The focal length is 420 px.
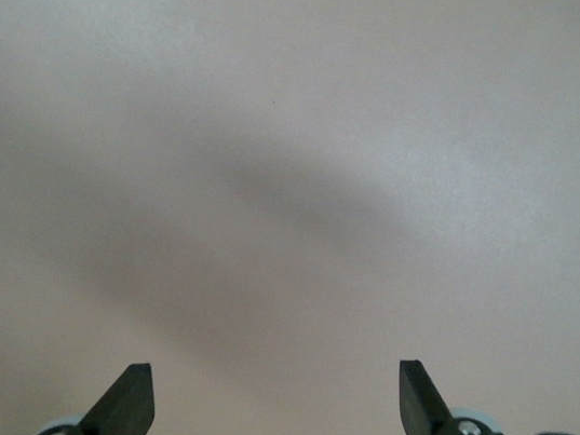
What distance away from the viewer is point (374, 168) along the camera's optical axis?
52.5cm

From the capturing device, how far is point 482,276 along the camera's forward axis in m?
0.509

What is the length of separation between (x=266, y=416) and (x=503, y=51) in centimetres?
56.6

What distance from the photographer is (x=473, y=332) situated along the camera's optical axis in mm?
517

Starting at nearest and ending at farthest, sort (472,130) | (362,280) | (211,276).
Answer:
(472,130), (362,280), (211,276)

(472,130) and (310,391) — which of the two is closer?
(472,130)

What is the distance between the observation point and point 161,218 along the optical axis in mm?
594

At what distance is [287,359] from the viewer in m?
0.573

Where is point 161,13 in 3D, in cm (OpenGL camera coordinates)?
(-17.3, 27.6, -56.6)

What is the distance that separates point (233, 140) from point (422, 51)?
0.866ft

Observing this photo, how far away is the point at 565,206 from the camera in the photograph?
0.481m

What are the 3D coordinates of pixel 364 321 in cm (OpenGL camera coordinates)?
(9.8, -13.6, -54.6)

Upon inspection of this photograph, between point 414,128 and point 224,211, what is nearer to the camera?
point 414,128

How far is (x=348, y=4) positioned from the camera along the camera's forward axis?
1.686 feet

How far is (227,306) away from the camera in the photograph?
23.03 inches

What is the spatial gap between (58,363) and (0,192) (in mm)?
276

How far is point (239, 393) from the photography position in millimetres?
593

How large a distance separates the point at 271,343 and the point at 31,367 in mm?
393

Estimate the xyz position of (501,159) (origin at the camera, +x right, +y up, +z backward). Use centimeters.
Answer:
(25.5, 7.0, -49.2)

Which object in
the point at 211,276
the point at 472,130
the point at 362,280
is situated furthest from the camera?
the point at 211,276

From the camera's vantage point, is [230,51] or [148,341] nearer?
[230,51]

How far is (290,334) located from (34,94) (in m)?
0.507

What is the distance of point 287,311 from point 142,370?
1.411 ft
